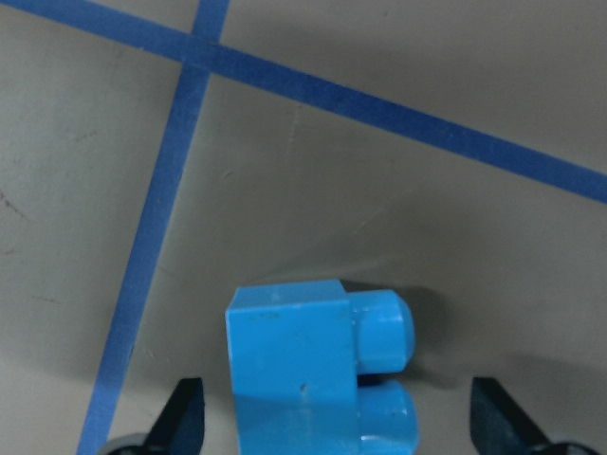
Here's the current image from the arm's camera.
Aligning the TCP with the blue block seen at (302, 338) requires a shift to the left.
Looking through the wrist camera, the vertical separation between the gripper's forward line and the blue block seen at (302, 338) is 0.028 m up.
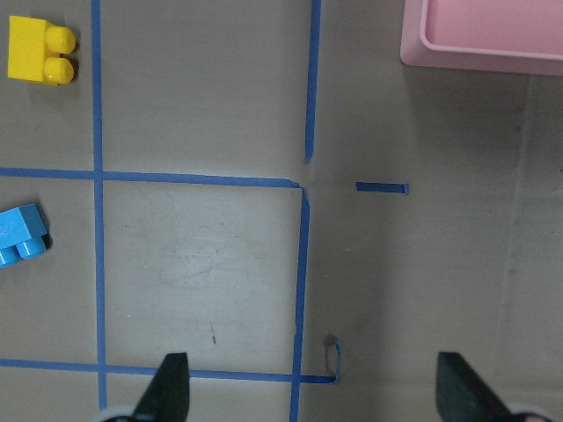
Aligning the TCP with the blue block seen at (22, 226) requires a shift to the left.
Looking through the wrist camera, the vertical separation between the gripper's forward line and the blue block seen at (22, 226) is 0.010 m up.
